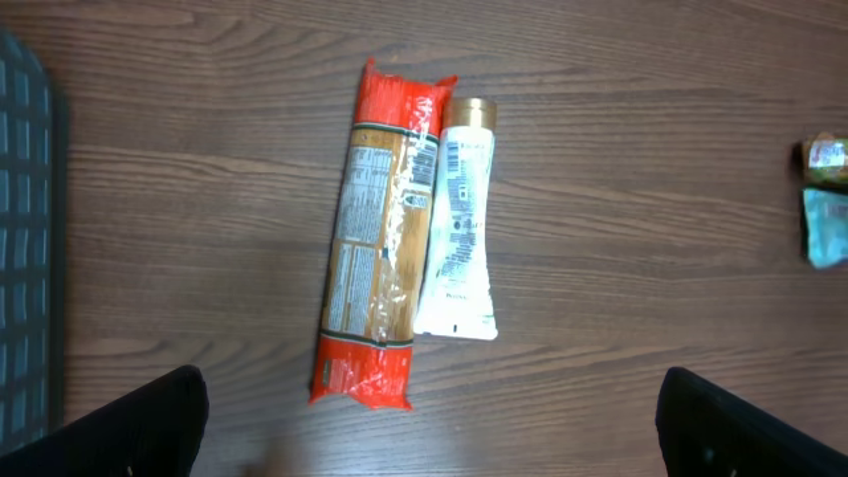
how far the pasta packet at [363, 362] from gripper fingers
In m, please.
approx. 0.278 m

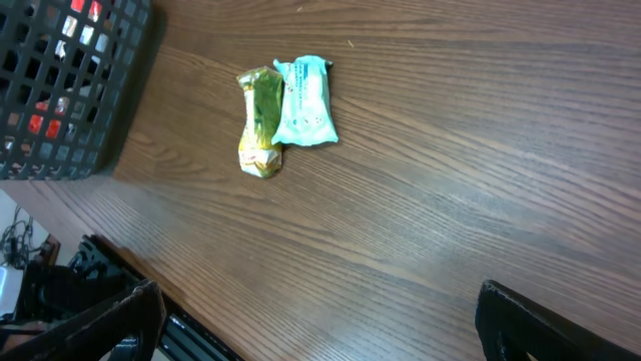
how far the green snack pouch at [305, 128] from gripper fingers
In m, please.
approx. 0.321 m

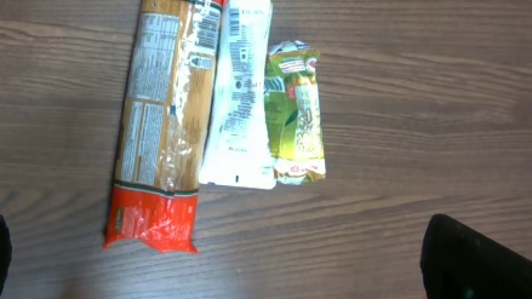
how far the pasta packet at [153, 210] from gripper fingers
In m, please.
approx. 0.278 m

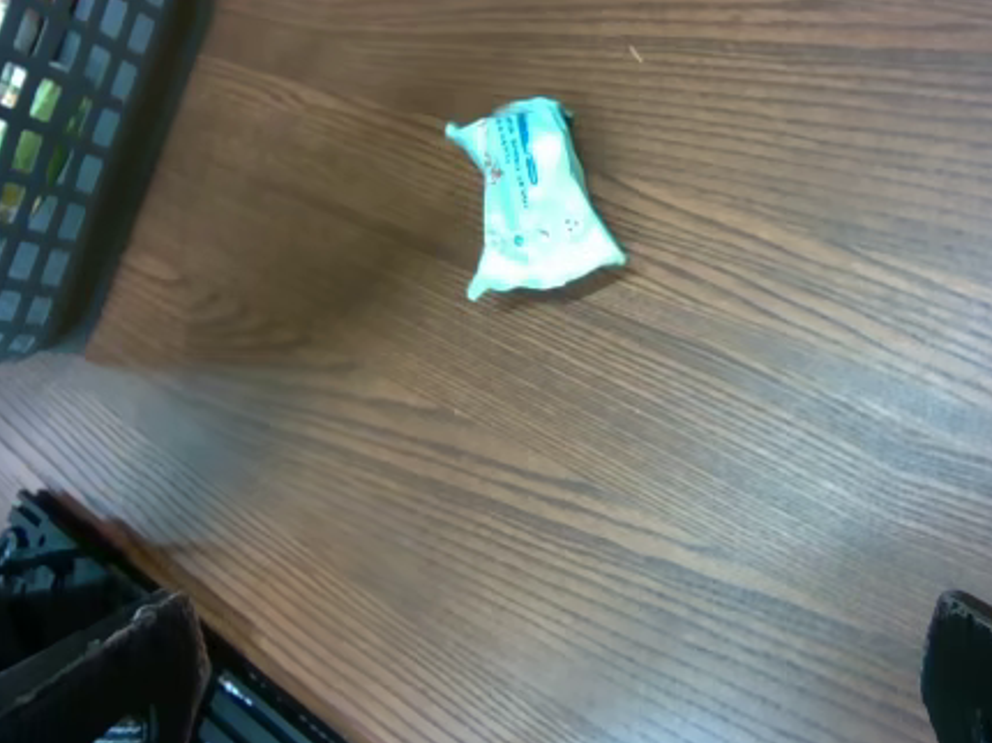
how far the teal wipes pack from gripper fingers
In m, please.
approx. 0.322 m

